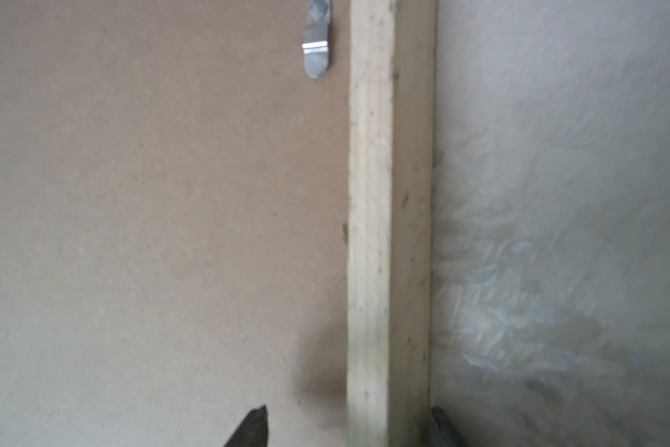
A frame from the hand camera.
Prompt: Aligning with the metal clip at (319, 8). Lateral correction? Vertical correction (mm)? No need to be exact.
Response: 7 mm left, 100 mm up

Prompt: What forward distance along the tool axis separates the fingertips from the metal clip at (319, 8) (mm)? No need to be exact.
Response: About 60 mm

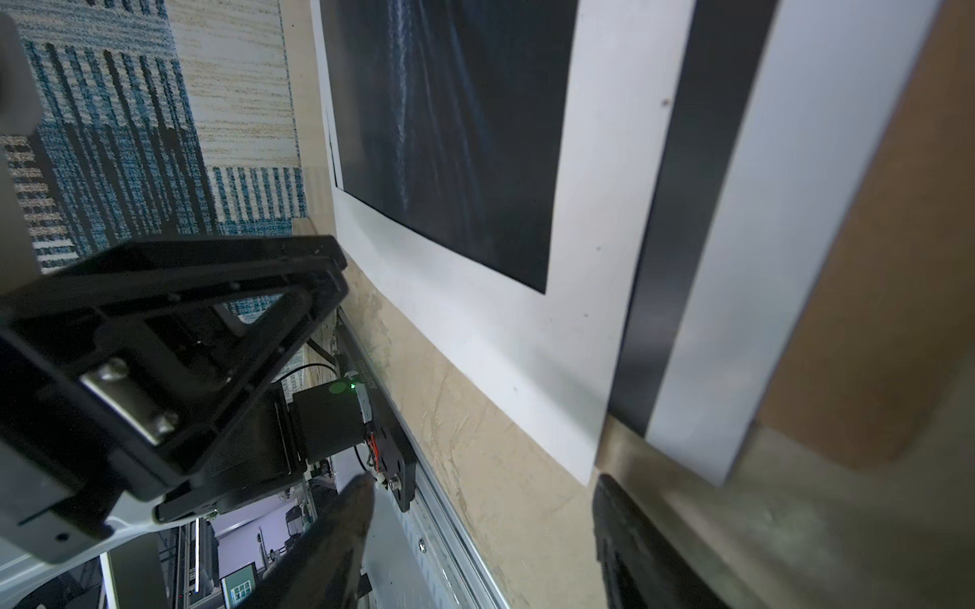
Prompt: Aligning with the brown hardboard backing sheet at (885, 328). Lateral correction? Vertical correction (mm)? No need to be exact.
Response: 58 mm right, 62 mm up

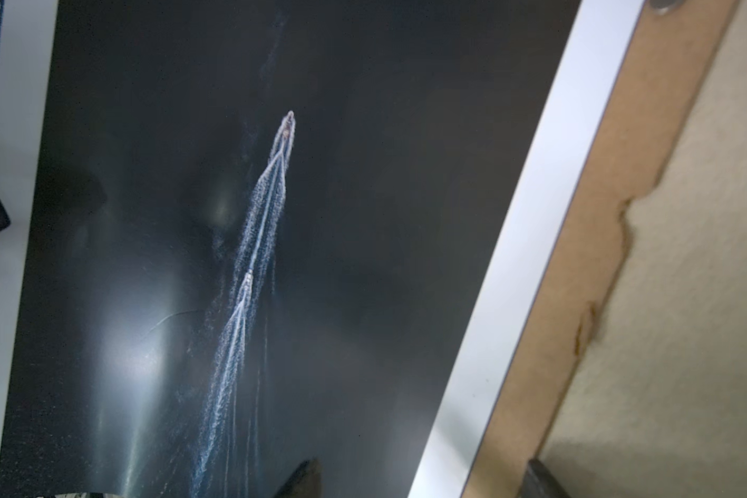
Prompt: Aligning with the brown backing board at (674, 42). Lateral correction? Vertical correction (mm)? No need to be exact.
Response: 61 mm right, 97 mm up

